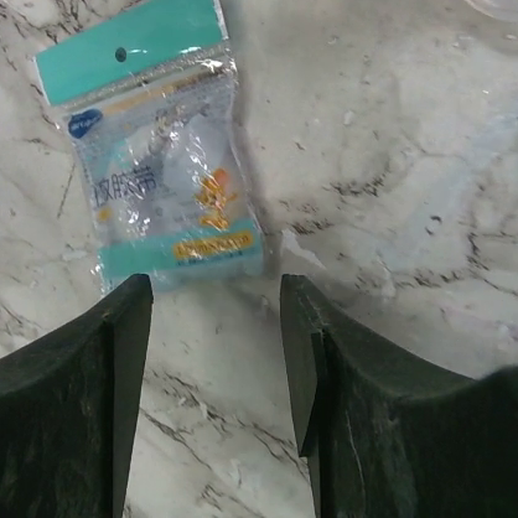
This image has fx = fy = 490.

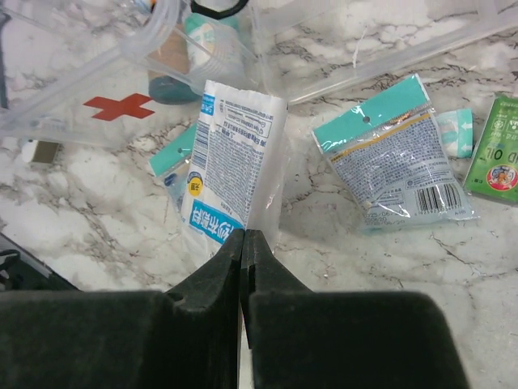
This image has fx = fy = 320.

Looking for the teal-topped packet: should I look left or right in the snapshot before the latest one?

Left

